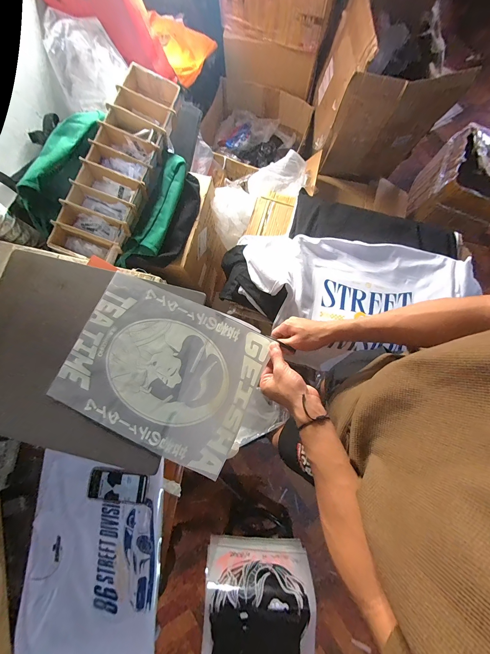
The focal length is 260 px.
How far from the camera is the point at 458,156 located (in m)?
1.210

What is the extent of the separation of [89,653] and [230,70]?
2.306m

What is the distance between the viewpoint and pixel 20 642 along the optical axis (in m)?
0.647

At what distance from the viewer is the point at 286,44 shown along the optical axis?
118.4cm

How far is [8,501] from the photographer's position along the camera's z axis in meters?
0.720

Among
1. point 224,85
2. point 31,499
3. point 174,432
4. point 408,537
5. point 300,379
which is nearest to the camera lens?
point 408,537

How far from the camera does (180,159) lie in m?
0.826

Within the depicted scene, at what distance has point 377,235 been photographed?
936mm

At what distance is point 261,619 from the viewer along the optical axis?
0.729 meters

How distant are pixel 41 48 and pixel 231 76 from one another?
943 millimetres

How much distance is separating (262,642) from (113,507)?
567 millimetres

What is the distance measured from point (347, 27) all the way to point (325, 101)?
250 millimetres

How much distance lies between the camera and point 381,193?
1.340 m

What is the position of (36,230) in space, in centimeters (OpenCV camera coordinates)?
(-63.3, -29.2, 77.8)

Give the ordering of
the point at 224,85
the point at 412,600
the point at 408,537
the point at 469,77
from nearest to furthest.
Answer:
the point at 412,600 → the point at 408,537 → the point at 469,77 → the point at 224,85

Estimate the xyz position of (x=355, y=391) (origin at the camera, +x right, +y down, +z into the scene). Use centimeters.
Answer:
(19.5, 11.3, 45.3)

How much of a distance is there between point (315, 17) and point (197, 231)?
43.75 inches

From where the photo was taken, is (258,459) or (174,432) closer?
(174,432)

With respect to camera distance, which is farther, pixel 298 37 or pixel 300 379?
pixel 298 37

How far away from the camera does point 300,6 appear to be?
1.085 metres

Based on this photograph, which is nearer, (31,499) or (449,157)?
(31,499)

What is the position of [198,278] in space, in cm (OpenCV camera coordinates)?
(-18.7, -19.3, 102.0)

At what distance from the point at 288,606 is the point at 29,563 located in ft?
2.404
